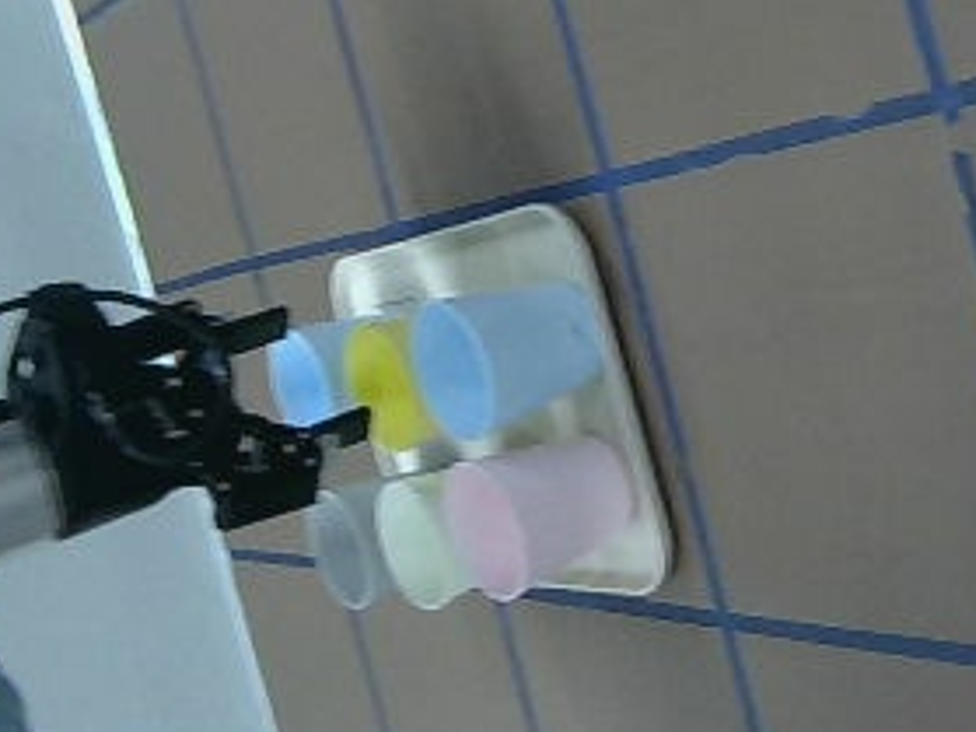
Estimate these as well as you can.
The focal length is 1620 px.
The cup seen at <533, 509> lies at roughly 33.1 inches from the camera.
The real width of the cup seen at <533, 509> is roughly 2.7 inches.
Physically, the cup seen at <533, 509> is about 4.0 inches in length.
